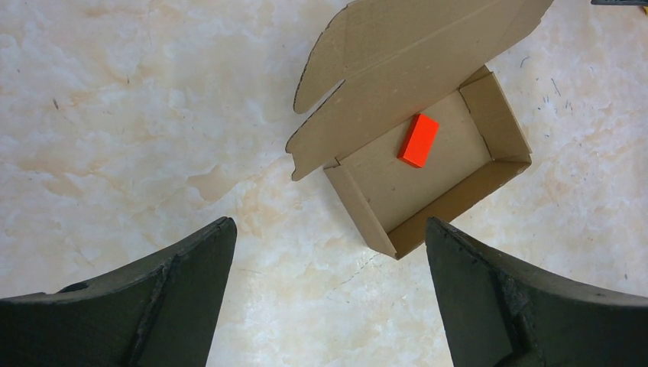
[request] Which one's nearer, the spot at x=516, y=300 or the spot at x=16, y=121?
[reply] The spot at x=516, y=300.
[request] What distance separates the spot at x=542, y=231 from the camera, in cm? Round it.
[reply] 39cm.
[request] Is the spot at x=508, y=307 less than 13cm from the camera? Answer yes or no.
[reply] Yes.
[request] Find the depth of the spot at x=624, y=290. In cm, please. Round it.
[reply] 42cm.
[request] What is the distance between the camera and the spot at x=451, y=273, in cm? Round it.
[reply] 12cm.
[request] Would you say the spot at x=133, y=74 lies more than 50cm from where the camera is? Answer yes or no.
[reply] No.
[request] Measure how far the spot at x=16, y=121 and the spot at x=133, y=74 are from each other. In cm, please. Round it.
[reply] 9cm.
[request] Tell me how far it is between the spot at x=516, y=300 and the spot at x=451, y=273. In cm, please. Round it.
[reply] 4cm.
